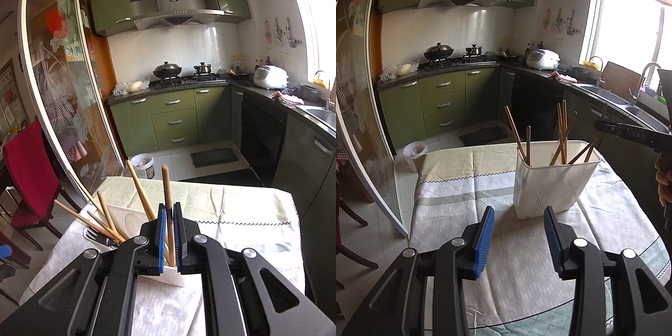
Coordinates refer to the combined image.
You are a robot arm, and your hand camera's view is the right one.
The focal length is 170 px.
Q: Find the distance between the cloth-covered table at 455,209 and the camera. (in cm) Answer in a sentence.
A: From the viewpoint of this photo, the cloth-covered table at 455,209 is 35.3 centimetres away.
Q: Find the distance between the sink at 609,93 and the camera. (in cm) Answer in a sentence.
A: From the viewpoint of this photo, the sink at 609,93 is 107.2 centimetres away.
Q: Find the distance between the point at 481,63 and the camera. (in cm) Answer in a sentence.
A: From the viewpoint of this photo, the point at 481,63 is 147.4 centimetres away.
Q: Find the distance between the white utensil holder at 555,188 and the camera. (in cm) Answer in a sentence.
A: From the viewpoint of this photo, the white utensil holder at 555,188 is 27.9 centimetres away.
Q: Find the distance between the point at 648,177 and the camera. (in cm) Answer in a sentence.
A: From the viewpoint of this photo, the point at 648,177 is 68.5 centimetres away.
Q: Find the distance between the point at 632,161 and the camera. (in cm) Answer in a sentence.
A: From the viewpoint of this photo, the point at 632,161 is 76.7 centimetres away.
